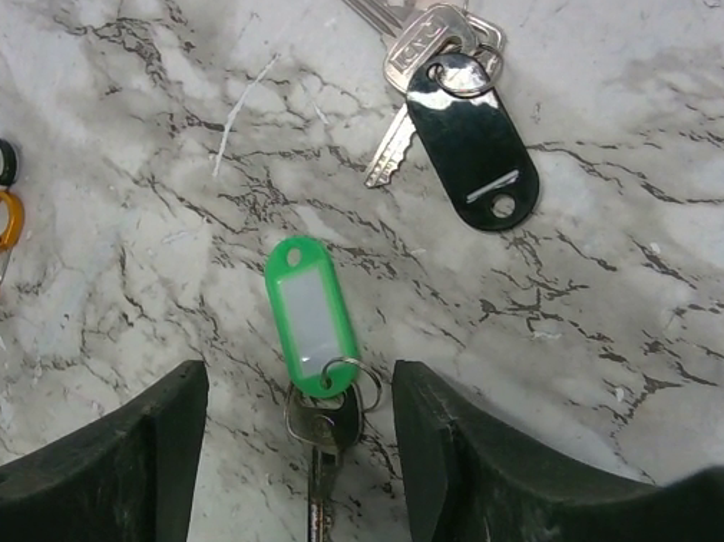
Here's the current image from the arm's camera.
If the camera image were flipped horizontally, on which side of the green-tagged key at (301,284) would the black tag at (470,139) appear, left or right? left
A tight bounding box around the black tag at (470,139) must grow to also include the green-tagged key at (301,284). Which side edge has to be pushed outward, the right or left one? left
